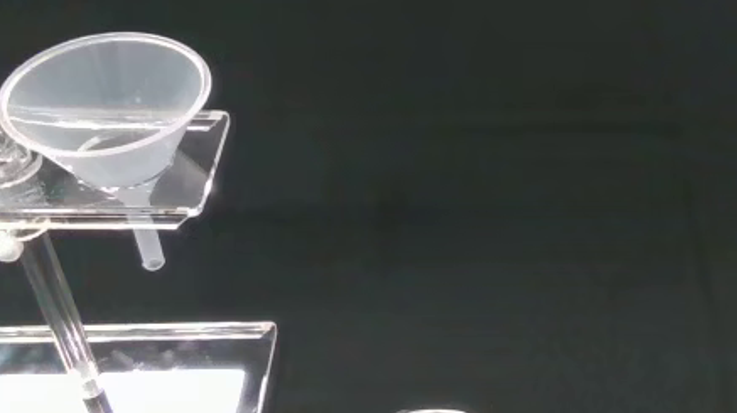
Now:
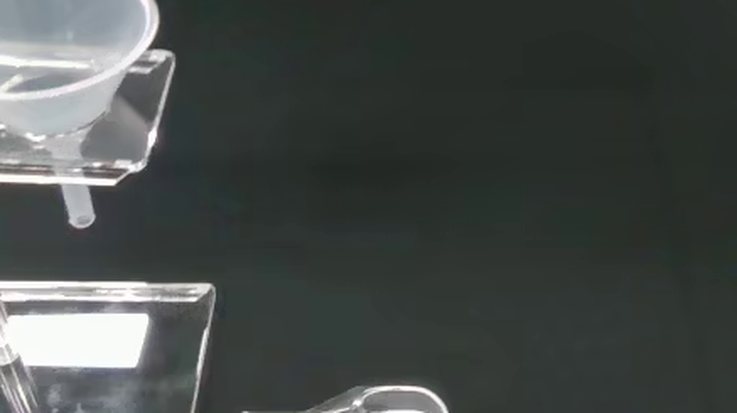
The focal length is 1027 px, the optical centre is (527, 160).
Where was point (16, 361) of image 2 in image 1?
[100, 395]
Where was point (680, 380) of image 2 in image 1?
[707, 401]
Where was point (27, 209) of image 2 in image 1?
[110, 259]
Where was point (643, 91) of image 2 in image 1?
[677, 131]
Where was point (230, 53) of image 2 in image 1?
[292, 111]
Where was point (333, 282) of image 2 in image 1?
[382, 317]
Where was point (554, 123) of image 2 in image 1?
[590, 164]
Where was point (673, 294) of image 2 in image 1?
[702, 321]
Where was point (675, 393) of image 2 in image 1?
out of view
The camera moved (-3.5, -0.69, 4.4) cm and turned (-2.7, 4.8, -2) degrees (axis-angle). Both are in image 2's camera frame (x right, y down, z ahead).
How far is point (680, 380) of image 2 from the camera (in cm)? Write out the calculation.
Match in image 1: (707, 401)
Lens distortion: small
Without the rotation = (707, 401) rotated by (2.7, -4.8, 2) degrees = (611, 353)
Parallax in x = 611 - 680 = -69 px
Pixels from centre = 611 - 527 = 84 px
Depth = (focal length · move right - pixels from centre · move ahead) / parallax = (1027 · (-3.5) - 84 · 4.4) / (-69) = (-3594.5 - 369.6) / (-69) = -3964.1 / (-69) = 57.5 cm
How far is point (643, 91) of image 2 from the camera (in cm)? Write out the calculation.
Match in image 1: (677, 131)
Lens distortion: small
Without the rotation = (677, 131) rotated by (2.7, -4.8, 2) degrees = (592, 87)
Parallax in x = 592 - 643 = -51 px
Pixels from centre = 592 - 527 = 65 px
Depth = (focal length · move right - pixels from centre · move ahead) / parallax = (1027 · (-3.5) - 65 · 4.4) / (-51) = (-3594.5 - 286) / (-51) = -3880.5 / (-51) = 76.1 cm
